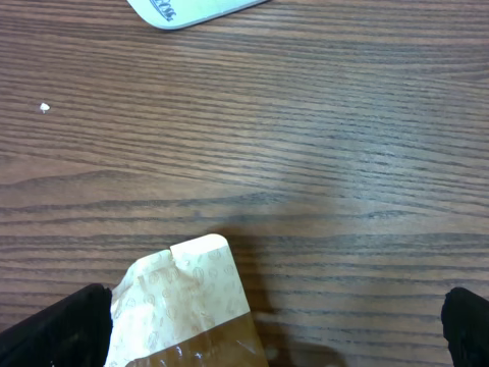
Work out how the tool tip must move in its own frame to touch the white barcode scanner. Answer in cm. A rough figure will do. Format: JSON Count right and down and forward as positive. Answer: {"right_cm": -7, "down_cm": -8, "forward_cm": 14}
